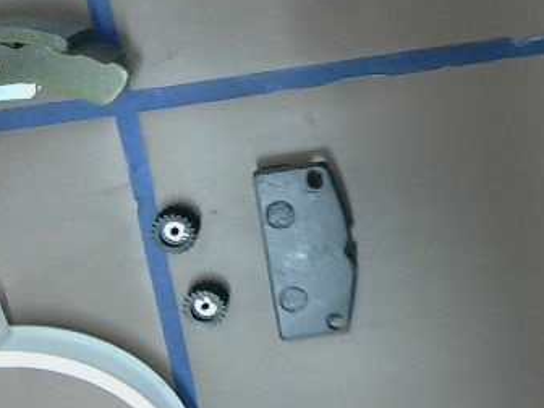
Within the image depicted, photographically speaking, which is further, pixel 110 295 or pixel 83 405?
pixel 83 405

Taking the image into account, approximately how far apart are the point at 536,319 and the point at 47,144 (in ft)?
0.822

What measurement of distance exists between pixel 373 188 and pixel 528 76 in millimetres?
87

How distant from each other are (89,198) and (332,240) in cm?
11.6

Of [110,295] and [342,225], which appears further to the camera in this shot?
[110,295]

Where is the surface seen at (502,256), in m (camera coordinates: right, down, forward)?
(0.112, 0.026, 0.359)

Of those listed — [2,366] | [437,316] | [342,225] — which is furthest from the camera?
[2,366]

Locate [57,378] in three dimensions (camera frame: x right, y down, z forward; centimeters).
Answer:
(-11.0, 8.9, 39.9)

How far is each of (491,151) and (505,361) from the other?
114mm

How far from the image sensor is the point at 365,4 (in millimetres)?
319

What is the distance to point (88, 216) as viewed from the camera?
36.5 cm

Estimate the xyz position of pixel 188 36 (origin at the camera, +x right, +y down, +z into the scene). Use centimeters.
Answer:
(-3.6, -7.4, 33.0)

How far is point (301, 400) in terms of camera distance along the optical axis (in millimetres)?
396

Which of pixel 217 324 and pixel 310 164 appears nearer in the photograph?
pixel 310 164

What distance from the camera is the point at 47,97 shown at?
0.344m

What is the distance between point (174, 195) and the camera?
14.09 inches

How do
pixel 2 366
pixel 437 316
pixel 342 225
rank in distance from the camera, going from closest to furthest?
pixel 342 225, pixel 437 316, pixel 2 366

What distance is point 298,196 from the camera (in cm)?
34.5

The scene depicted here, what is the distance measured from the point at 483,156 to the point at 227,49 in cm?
12.6

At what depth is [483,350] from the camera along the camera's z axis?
1.242 feet

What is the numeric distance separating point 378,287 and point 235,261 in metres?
0.071

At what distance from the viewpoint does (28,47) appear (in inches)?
12.48

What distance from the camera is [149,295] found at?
378mm
